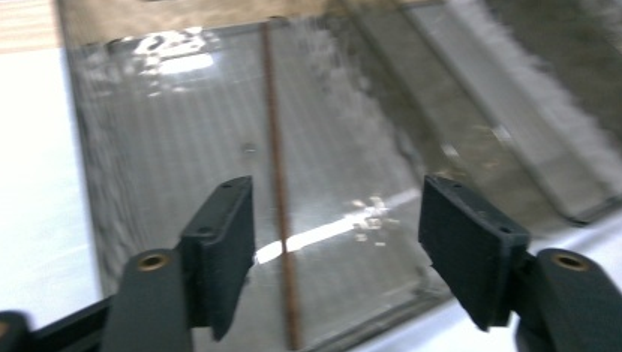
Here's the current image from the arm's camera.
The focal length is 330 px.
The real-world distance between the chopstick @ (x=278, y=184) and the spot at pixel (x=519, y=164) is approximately 193 mm.
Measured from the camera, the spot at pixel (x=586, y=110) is 256 mm away.
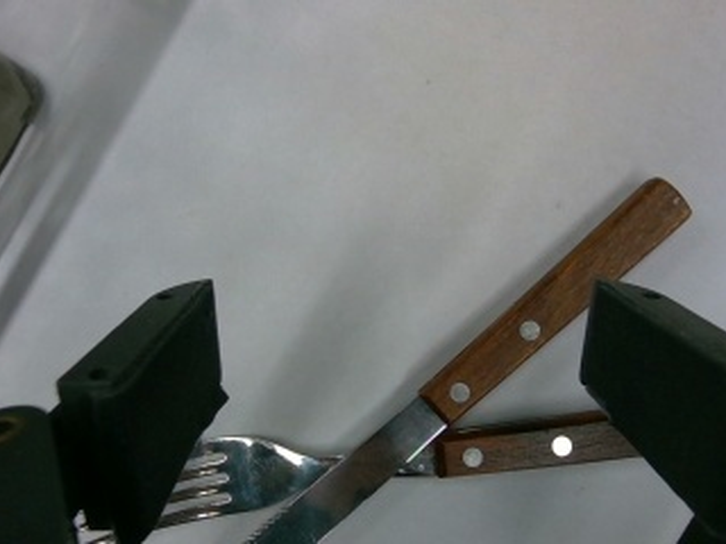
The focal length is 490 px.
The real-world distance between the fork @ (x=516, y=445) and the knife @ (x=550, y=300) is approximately 45 mm.
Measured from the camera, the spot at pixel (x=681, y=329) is 76 mm away.
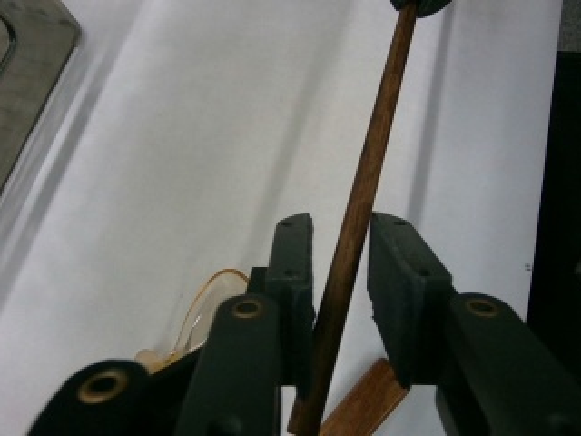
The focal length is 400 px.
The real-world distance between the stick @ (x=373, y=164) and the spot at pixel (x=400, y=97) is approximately 110 mm.
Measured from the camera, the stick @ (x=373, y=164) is 98 mm away.
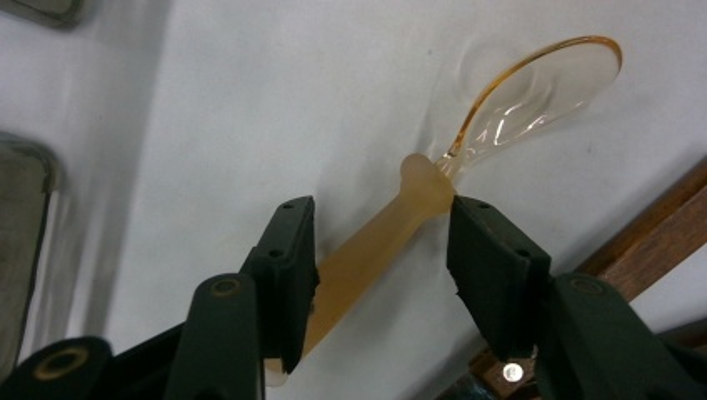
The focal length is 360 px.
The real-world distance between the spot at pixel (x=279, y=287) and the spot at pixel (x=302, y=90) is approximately 65 mm.
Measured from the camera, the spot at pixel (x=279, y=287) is 66 mm away.
